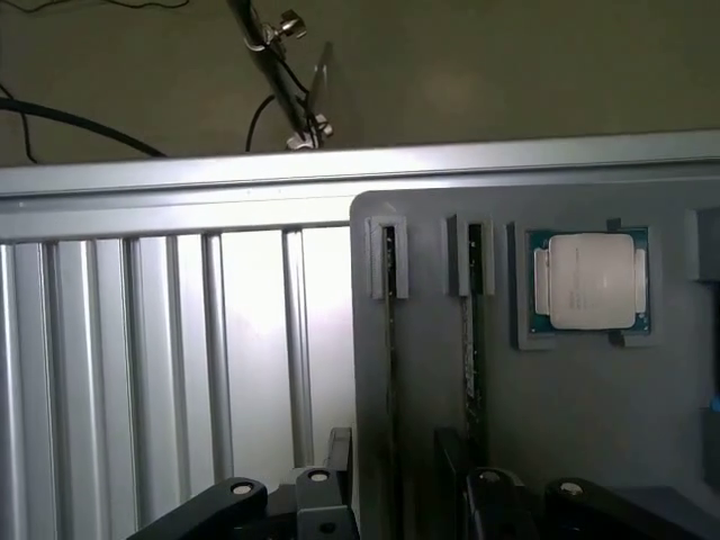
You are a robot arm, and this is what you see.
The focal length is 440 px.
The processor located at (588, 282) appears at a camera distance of 19cm.
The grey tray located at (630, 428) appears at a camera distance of 21cm.
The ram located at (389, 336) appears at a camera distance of 20cm.
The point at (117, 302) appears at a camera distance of 22cm.
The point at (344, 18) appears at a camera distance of 106cm.
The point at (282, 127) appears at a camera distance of 105cm.
